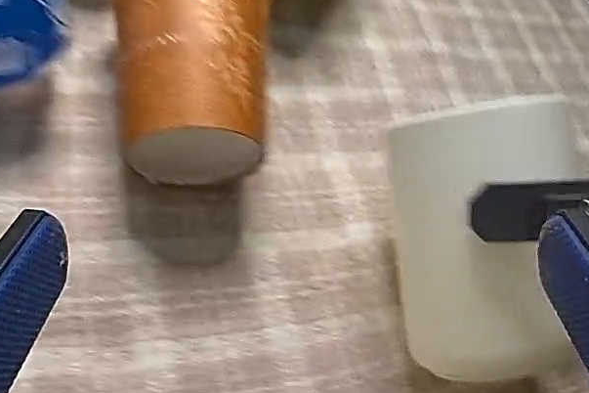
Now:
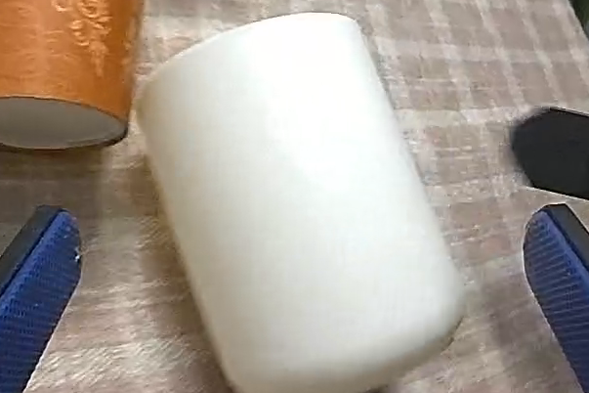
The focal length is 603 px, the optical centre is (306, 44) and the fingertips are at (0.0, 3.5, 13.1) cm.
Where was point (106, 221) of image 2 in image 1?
[246, 234]
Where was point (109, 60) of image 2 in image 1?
[253, 102]
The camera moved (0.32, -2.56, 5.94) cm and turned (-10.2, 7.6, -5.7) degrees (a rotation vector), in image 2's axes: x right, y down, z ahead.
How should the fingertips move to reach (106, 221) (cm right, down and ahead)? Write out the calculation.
Same point in image 1: (246, 234)
Lens distortion: significant, but it mostly cancels in the depth
Corrected for the turn = (246, 234) rotated by (10.2, -7.6, 5.7) degrees = (154, 114)
Parallax in y = 114 - 221 = -107 px
Pixels from centre = 114 - 44 = 70 px
Depth = (focal length · move down - pixels from centre · move ahead) / parallax = (603 · (-2.56) - 70 · 5.94) / (-107) = (-1543.68 - 415.8) / (-107) = -1959.48 / (-107) = 18.3 cm
Right of the camera ≈ -6.5 cm
Down from the camera ≈ 5.8 cm
Offset = (right, down, depth) - fingertips = (-6.5, 5.8, 18.3) - (0.0, 3.5, 13.1) = (-6.5, 2.3, 5.2) cm
If I closed now, would that point be between the fingertips? no
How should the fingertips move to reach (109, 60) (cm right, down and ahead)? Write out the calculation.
Same point in image 1: (253, 102)
Lens distortion: small
Corrected for the turn = (253, 102) rotated by (10.2, -7.6, 5.7) degrees = (171, -15)
Parallax in y = -15 - 60 = -75 px
Pixels from centre = -15 - 44 = -59 px
Depth = (focal length · move down - pixels from centre · move ahead) / parallax = (603 · (-2.56) - (-59) · 5.94) / (-75) = (-1543.68 - (-350.46)) / (-75) = -1193.22 / (-75) = 15.9 cm
Right of the camera ≈ -5.4 cm
Down from the camera ≈ 0.4 cm
Offset = (right, down, depth) - fingertips = (-5.4, 0.4, 15.9) - (0.0, 3.5, 13.1) = (-5.4, -3.1, 2.8) cm
If I closed now, would that point be between the fingertips? no
